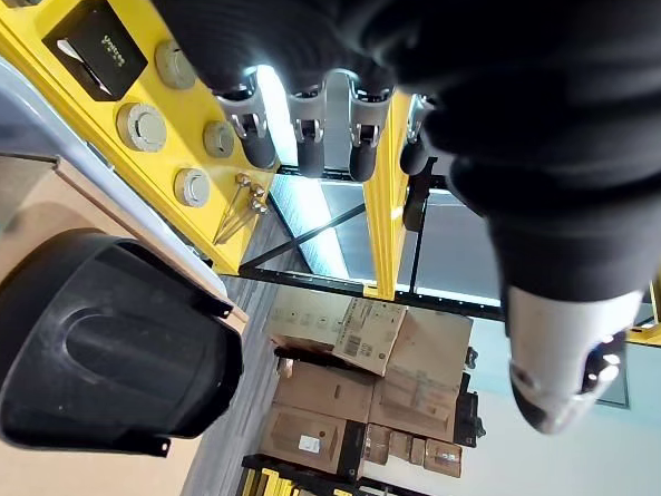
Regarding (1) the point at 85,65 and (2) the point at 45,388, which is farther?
(1) the point at 85,65

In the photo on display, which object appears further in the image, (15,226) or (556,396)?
(15,226)

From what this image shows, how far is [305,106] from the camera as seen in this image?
132 mm

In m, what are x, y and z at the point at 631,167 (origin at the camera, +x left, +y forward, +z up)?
(-0.060, 0.070, 0.016)

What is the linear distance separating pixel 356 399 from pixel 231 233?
1265 millimetres

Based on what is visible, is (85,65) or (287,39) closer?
(287,39)

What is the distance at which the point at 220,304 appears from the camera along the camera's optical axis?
0.345 meters

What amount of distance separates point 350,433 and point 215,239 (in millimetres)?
1356

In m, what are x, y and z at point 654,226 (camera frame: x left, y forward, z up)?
(-0.074, 0.078, 0.005)

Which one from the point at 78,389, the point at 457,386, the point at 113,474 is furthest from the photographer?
the point at 457,386

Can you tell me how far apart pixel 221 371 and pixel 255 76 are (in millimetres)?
378

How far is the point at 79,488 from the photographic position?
28.3 centimetres

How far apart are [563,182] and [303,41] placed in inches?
2.63

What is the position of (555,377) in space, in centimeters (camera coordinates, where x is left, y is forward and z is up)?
(-6.7, 10.0, -3.8)

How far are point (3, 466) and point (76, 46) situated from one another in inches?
21.79

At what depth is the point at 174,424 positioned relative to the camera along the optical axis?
1.142 ft

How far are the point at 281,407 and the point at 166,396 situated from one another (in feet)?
5.612

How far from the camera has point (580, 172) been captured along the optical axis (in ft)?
0.242

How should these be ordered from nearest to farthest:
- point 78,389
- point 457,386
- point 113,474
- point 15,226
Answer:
point 15,226
point 78,389
point 113,474
point 457,386

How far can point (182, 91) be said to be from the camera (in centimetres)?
77.6

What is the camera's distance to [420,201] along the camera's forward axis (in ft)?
2.752

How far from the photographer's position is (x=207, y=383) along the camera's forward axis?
390 millimetres

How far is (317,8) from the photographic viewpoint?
7.4cm
